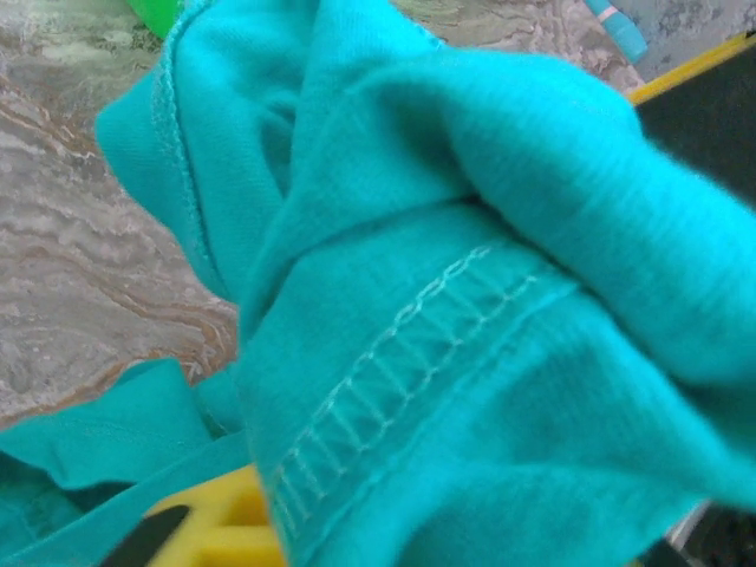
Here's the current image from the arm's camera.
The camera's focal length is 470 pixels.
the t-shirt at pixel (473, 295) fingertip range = 2in
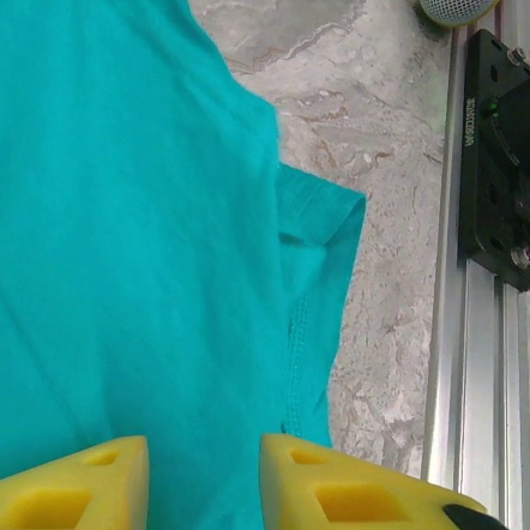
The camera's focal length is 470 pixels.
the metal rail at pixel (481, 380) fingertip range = 8in
